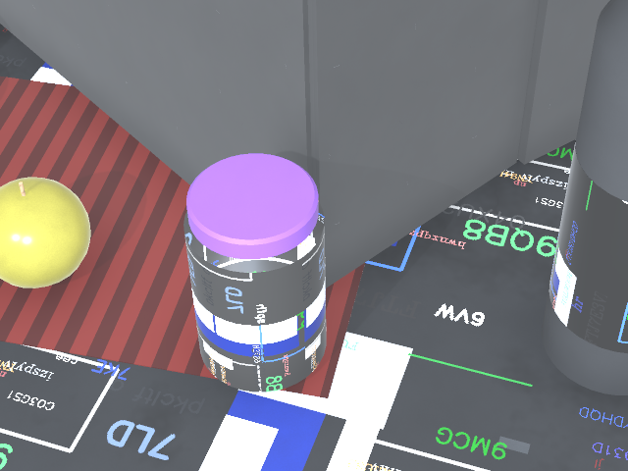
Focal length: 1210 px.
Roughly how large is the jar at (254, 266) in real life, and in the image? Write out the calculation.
Physical size ≈ 14.4 cm
Endpoints: (252, 153), (257, 390)
Size in the image = √((257 - 252)² + (390 - 153)²) = 237 px
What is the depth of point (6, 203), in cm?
75.5
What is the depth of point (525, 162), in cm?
86.3
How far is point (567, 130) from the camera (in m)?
0.869
